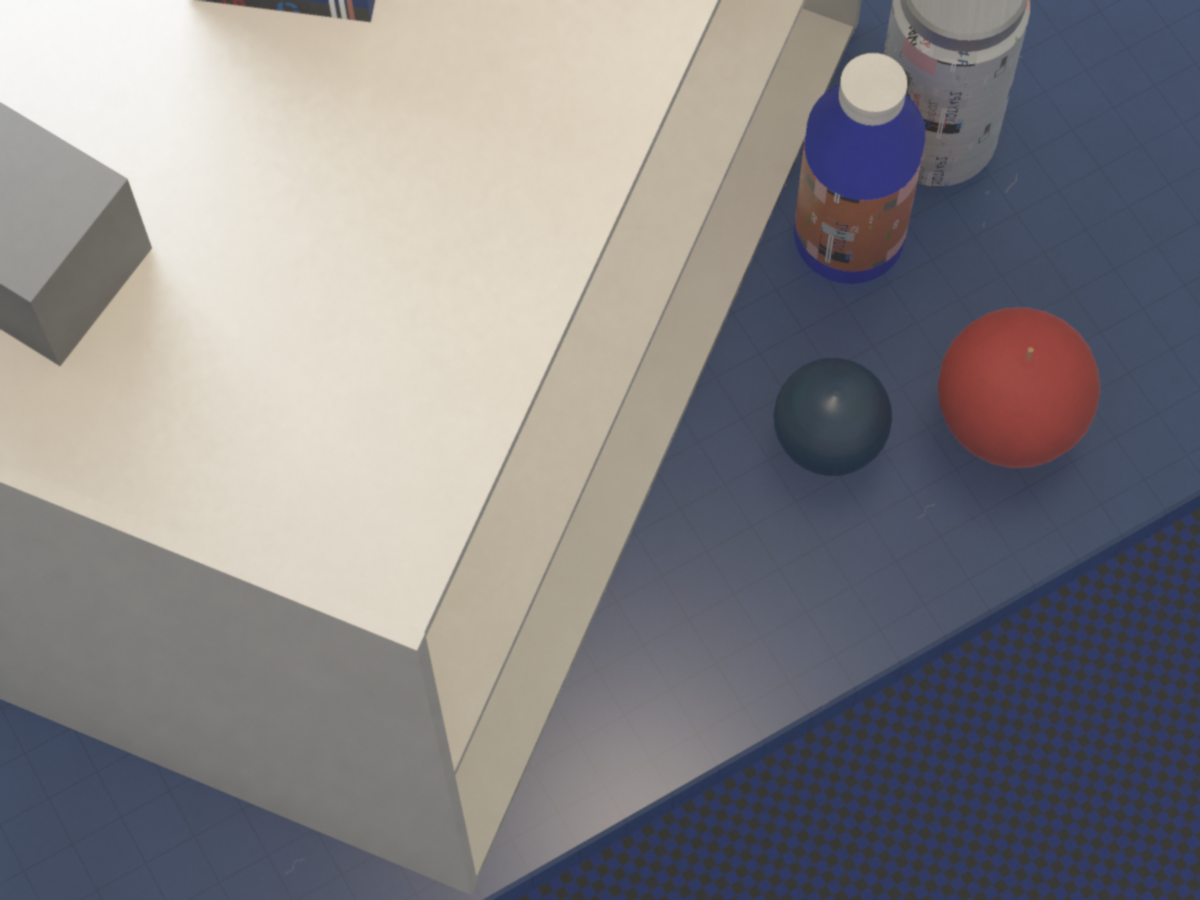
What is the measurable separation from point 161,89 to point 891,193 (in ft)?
1.368

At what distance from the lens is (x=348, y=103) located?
42.29 inches

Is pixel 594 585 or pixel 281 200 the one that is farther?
pixel 594 585

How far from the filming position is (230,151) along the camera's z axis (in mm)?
1067

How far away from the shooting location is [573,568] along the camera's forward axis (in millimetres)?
1394

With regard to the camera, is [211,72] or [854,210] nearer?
[211,72]

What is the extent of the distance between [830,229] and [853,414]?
0.316ft

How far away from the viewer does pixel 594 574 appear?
1.393 m

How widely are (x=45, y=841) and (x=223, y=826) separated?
0.083 m

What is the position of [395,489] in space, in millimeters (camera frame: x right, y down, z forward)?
(-71, 14, 1018)

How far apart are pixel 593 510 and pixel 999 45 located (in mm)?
292

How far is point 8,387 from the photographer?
3.392 ft

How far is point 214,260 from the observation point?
1.051 m

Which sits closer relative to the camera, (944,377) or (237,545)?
(237,545)

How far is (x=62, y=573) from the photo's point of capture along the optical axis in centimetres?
110.4

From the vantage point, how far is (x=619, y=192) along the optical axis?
1060 mm

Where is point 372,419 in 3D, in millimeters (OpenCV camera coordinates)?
(-80, -11, 1028)

